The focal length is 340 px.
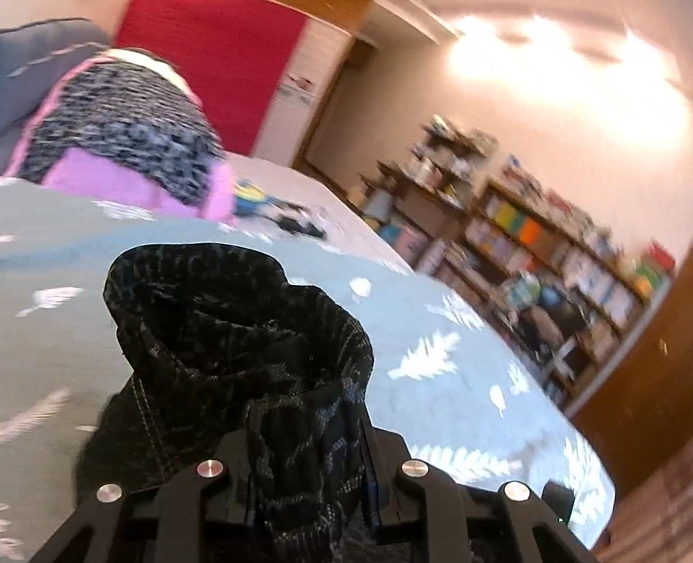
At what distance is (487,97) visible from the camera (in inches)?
112.53

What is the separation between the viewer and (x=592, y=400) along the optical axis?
1698 mm

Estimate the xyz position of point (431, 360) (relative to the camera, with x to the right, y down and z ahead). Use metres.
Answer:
(0.181, 0.163, 0.687)

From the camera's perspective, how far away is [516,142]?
2.565 m

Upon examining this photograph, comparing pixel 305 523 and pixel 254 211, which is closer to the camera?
pixel 305 523

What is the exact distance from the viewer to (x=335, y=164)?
16.153 feet

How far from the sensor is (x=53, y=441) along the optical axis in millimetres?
201

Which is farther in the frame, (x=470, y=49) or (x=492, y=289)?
(x=470, y=49)

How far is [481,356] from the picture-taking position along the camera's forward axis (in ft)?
2.659

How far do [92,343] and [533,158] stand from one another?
302.8 centimetres

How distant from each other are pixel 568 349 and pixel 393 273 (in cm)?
115.7

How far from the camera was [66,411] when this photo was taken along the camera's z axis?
0.235 m

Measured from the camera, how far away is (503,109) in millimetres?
2699

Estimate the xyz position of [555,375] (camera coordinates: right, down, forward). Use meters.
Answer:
(1.333, 0.540, 1.781)

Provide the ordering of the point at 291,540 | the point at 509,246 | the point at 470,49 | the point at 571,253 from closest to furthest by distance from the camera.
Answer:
the point at 291,540
the point at 571,253
the point at 509,246
the point at 470,49

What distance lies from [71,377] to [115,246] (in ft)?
0.946

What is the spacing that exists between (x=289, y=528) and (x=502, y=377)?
0.832 metres
